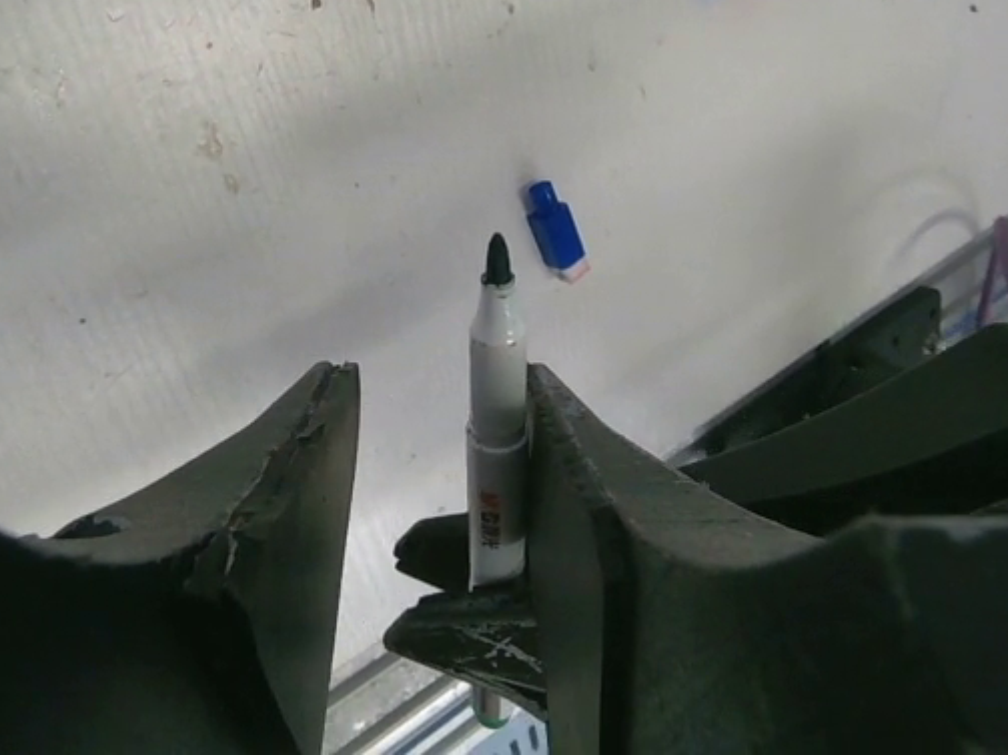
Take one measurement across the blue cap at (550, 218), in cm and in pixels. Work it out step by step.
Real size: about 4.1 cm
Edge pixels: (536, 180), (573, 279)
Size in the image = sqrt((573 - 536)^2 + (279 - 180)^2) = 106 px
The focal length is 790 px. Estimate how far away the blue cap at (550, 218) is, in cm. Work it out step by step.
Distance from the camera = focal length * real size / size in the image = 790 * 4.1 / 106 = 30.6 cm
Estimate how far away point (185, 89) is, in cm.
22.2
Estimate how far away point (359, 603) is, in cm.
29.7
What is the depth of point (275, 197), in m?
0.244
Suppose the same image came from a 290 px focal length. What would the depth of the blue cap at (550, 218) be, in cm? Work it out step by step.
Distance from the camera = focal length * real size / size in the image = 290 * 4.1 / 106 = 11.2 cm
